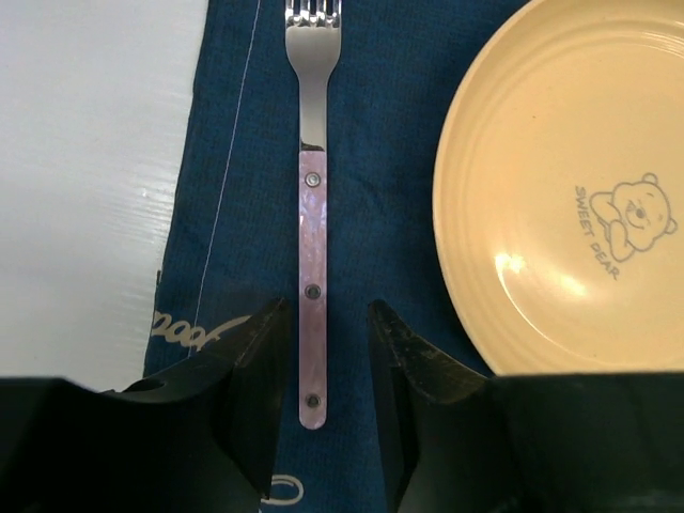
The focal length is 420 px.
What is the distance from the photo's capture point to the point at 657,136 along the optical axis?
0.620 ft

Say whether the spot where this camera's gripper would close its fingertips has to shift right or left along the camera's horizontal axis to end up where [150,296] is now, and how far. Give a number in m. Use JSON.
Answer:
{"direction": "left", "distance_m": 0.076}

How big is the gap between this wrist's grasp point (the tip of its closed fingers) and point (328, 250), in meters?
0.036

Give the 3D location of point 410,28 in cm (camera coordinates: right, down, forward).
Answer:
(2.9, -10.3, 18.2)

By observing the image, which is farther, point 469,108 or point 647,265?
point 647,265

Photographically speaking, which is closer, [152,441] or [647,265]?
[152,441]

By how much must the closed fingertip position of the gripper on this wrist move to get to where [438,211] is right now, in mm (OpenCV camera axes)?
(41, -35, 6)

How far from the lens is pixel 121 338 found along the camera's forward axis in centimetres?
17.3

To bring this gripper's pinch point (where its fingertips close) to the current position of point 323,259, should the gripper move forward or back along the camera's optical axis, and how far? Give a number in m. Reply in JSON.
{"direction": "forward", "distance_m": 0.025}

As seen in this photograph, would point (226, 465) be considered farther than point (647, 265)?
No

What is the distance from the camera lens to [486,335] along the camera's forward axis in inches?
6.51

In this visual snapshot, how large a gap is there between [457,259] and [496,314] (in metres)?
0.030

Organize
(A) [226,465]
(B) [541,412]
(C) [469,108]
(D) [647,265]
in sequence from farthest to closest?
1. (D) [647,265]
2. (C) [469,108]
3. (A) [226,465]
4. (B) [541,412]

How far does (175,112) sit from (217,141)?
22mm

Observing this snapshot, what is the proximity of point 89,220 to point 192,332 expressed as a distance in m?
0.064

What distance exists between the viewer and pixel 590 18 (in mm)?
178

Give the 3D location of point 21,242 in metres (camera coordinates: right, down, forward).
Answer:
(-0.133, -0.009, 0.170)

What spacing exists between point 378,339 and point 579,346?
0.119m

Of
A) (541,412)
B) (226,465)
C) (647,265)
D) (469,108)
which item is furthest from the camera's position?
(647,265)

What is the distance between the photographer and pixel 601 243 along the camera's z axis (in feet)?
0.612

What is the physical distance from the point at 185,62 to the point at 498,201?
14.6cm

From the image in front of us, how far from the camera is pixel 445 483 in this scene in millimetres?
54

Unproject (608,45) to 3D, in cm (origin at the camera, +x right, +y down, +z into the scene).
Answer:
(11.8, -9.7, 18.5)

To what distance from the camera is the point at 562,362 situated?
18.1cm

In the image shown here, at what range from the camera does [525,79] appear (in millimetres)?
179

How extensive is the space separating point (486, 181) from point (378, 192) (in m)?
0.046

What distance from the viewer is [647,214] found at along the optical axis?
0.618ft
